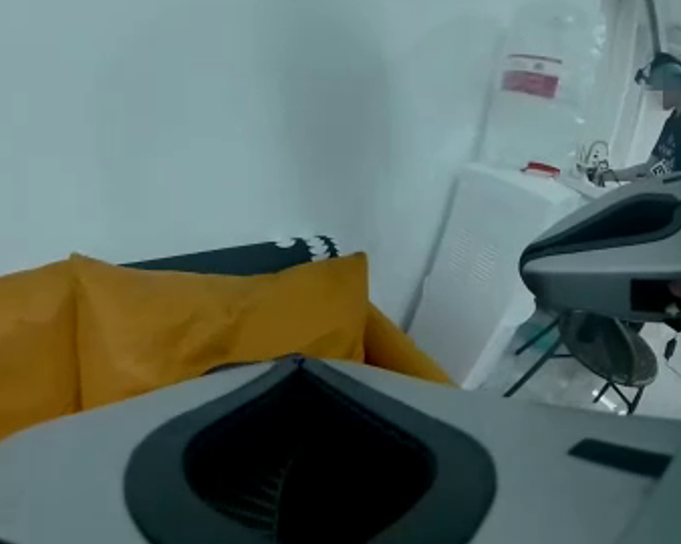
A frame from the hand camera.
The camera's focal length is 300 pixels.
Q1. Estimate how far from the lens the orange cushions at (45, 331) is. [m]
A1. Around 0.287 metres.

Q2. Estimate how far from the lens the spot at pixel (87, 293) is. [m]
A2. Around 0.297 metres.

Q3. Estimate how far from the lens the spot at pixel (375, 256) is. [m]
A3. Around 0.858 metres.

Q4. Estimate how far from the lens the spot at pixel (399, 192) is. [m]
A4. Around 0.774 metres.

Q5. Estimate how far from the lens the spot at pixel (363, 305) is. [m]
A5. Around 0.587 metres.

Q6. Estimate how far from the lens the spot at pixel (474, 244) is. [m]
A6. Around 0.861 metres.

